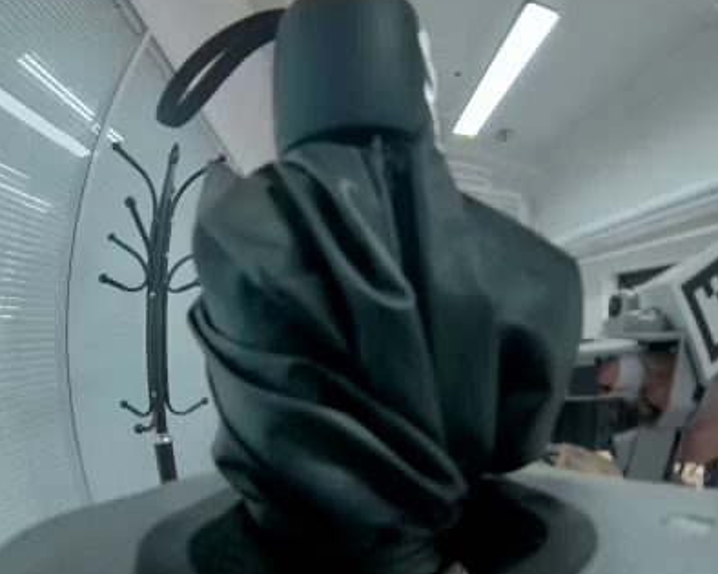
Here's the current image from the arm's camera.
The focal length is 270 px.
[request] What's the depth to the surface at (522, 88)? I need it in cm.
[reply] approximately 233.3 cm
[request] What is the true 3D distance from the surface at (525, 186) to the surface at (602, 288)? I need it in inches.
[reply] approximately 71.1 in
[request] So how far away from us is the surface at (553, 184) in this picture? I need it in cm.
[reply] approximately 340.3 cm
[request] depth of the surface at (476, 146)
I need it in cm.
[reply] approximately 333.8 cm
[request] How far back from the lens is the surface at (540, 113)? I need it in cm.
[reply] approximately 260.7 cm
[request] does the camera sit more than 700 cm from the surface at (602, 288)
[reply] no
